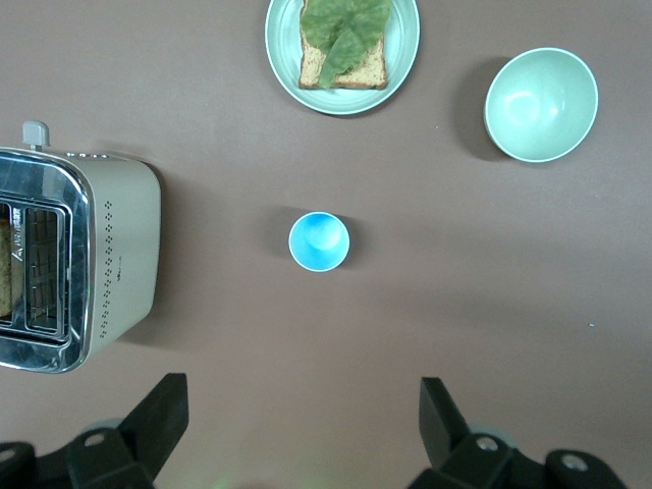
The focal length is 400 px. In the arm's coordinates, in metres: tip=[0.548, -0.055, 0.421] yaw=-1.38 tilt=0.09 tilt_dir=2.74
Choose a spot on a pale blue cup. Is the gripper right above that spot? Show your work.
Pale blue cup: at (318, 241)
Spot straight below the gripper: (336, 245)
Error right in the picture ≈ -0.027 m
Error up in the picture ≈ 0.004 m
Picture right, in the arm's axes = (cos(yaw), sin(yaw)) = (cos(-1.38), sin(-1.38)) = (0.190, -0.982)
Picture up, in the arm's axes = (-sin(yaw), cos(yaw)) = (0.982, 0.190)
Move = error right * picture right + error up * picture up = -0.027 * (0.190, -0.982) + 0.004 * (0.982, 0.190) = (-0.001, 0.027) m
Goal = tip + move = (0.548, -0.055) + (-0.001, 0.027) = (0.547, -0.028) m
Distance to move = sqrt((-0.001)^2 + 0.027^2) = 0.027 m
Lined up (within 0.02 m)? 0.027 >= 0.02, so no
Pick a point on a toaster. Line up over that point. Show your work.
Toaster: at (79, 213)
Spot straight below the gripper: (336, 245)
Error right in the picture ≈ -0.261 m
Error up in the picture ≈ 0.065 m
Picture right, in the arm's axes = (cos(yaw), sin(yaw)) = (cos(-1.38), sin(-1.38)) = (0.190, -0.982)
Picture up, in the arm's axes = (-sin(yaw), cos(yaw)) = (0.982, 0.190)
Move = error right * picture right + error up * picture up = -0.261 * (0.190, -0.982) + 0.065 * (0.982, 0.190) = (0.014, 0.269) m
Goal = tip + move = (0.548, -0.055) + (0.014, 0.269) = (0.562, 0.214) m
Distance to move = sqrt(0.014^2 + 0.269^2) = 0.269 m
Lined up already (within 0.02 m)? 0.269 >= 0.02, so no
